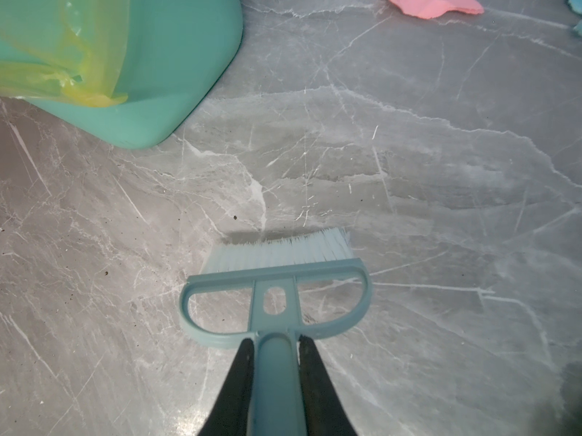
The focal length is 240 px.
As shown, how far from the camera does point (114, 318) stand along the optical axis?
206 millimetres

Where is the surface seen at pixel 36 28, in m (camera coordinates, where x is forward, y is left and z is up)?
(0.106, 0.120, 0.084)

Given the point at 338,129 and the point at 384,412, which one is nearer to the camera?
the point at 384,412

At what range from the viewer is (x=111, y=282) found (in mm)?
214

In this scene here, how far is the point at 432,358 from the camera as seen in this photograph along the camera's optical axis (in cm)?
16.4

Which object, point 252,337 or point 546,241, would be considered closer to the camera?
point 252,337

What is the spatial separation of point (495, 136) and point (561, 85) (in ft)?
0.18

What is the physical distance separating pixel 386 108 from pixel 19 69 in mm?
232

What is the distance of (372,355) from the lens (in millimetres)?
170

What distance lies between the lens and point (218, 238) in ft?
0.67

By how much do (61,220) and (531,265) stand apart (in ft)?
1.29

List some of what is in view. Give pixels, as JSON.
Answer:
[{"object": "teal brush", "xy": [276, 271]}]

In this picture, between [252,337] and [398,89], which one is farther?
[398,89]

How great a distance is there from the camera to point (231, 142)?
0.22 metres

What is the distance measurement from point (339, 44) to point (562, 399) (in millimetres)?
274

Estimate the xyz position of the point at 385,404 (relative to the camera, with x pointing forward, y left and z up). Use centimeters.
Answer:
(16.3, -6.0, -11.1)

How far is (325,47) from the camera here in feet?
0.73

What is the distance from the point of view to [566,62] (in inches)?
7.26
